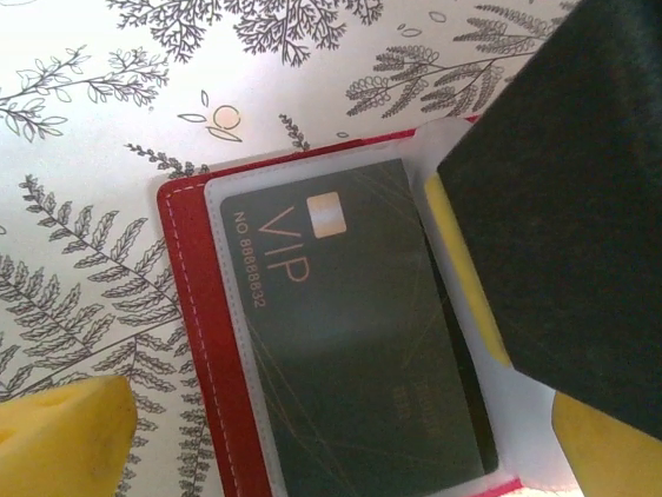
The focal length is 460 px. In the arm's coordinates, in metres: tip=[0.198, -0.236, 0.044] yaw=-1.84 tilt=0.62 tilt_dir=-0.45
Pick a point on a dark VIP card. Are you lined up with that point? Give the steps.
Dark VIP card: pixel (365, 369)
Going straight down, the gripper lands at: (349, 375)
Gap right in the image ≈ 0.005 m
Gap up in the image ≈ 0.001 m
Image right, in the arm's axes = (cos(yaw), sin(yaw)) = (cos(-1.84), sin(-1.84)) = (-0.266, -0.964)
Image up, in the arm's axes = (-sin(yaw), cos(yaw)) = (0.964, -0.266)
Move = gap right * image right + gap up * image up = 0.005 * (-0.266, -0.964) + 0.001 * (0.964, -0.266) = (0.000, -0.005) m
Target = tip + move = (0.198, -0.236) + (0.000, -0.005) = (0.198, -0.241) m
Distance to move = sqrt(0.000^2 + (-0.005)^2) = 0.005 m
Lined up (within 0.02 m)? 0.005 < 0.02, so yes
